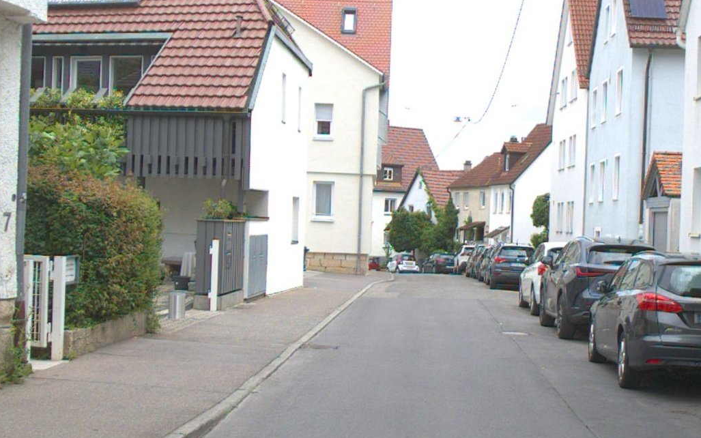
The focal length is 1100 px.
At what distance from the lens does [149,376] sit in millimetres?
11351

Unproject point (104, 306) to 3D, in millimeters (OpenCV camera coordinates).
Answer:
(-2889, 984, 13055)

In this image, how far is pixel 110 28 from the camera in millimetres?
26459

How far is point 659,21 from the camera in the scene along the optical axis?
35.0 metres

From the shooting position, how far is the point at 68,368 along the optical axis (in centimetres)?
1153

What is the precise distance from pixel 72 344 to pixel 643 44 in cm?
2609

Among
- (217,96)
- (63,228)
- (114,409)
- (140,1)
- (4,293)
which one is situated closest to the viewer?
(114,409)

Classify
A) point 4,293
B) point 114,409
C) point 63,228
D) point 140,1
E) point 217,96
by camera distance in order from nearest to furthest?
1. point 114,409
2. point 4,293
3. point 63,228
4. point 217,96
5. point 140,1

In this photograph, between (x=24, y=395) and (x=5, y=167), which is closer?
(x=24, y=395)

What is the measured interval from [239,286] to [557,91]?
34.6m

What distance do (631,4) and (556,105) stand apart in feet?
60.6

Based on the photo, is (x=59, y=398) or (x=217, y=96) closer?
(x=59, y=398)

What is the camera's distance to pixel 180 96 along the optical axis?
23499mm

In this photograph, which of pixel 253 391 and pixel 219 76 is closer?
pixel 253 391

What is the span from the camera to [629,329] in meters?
11.7

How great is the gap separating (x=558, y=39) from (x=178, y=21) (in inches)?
1157

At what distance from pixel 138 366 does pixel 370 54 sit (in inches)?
1500

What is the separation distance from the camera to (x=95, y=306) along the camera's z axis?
12940 millimetres

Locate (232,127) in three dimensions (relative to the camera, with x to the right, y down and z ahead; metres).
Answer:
(-2.42, -1.80, 22.83)

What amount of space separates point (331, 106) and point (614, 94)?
11267 mm

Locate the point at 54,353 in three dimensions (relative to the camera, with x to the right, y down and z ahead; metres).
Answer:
(-3.20, 1.39, 12.09)

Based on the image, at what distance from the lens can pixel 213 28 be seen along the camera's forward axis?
995 inches

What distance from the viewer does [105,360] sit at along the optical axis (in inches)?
484
